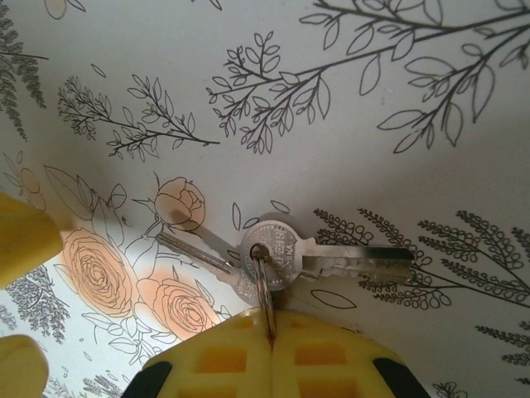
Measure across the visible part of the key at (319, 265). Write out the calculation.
True span ≈ 4.1 cm
Endpoints: (241, 248), (401, 283)
Span in the image = √((401 − 241)² + (283 − 248)²) = 164 px
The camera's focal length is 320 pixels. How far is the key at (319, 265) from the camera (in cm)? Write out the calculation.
Depth = focal length × true span ÷ span in the image = 320 × 4.1 ÷ 164 = 8.0 cm
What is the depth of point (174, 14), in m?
0.074
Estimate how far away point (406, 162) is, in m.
0.063
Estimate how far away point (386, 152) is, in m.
0.064
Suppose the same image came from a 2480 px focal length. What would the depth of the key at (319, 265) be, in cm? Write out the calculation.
Depth = focal length × true span ÷ span in the image = 2480 × 4.1 ÷ 164 = 62.0 cm
